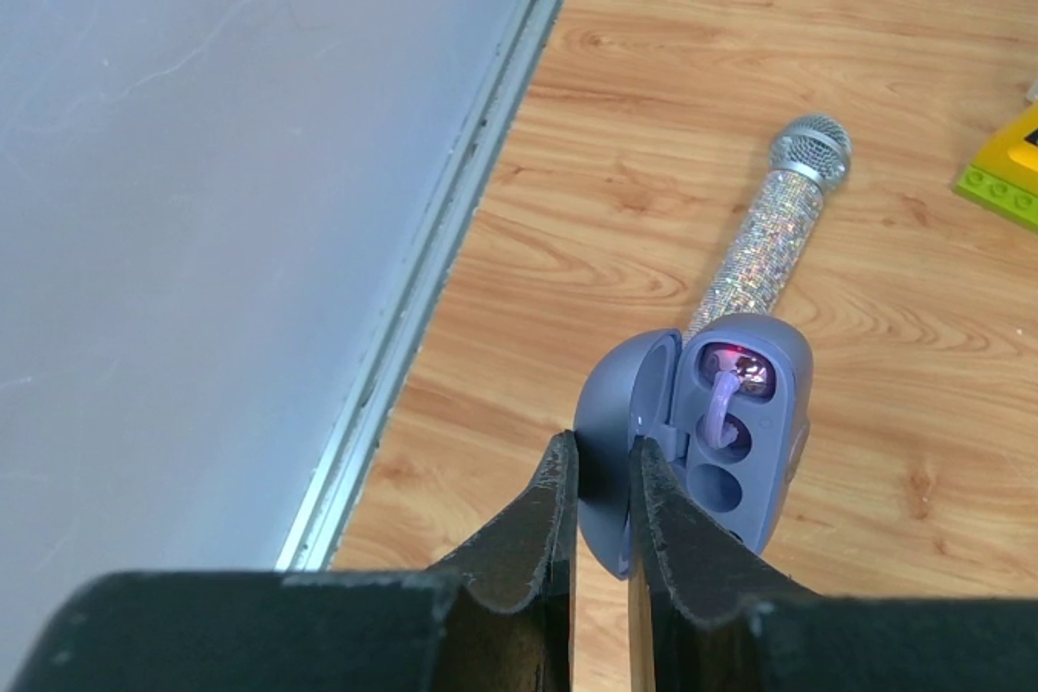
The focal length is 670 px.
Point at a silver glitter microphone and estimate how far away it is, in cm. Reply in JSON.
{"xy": [811, 144], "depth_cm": 39.9}
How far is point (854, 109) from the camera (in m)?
0.456
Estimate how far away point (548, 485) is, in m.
0.110
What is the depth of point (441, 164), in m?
0.505
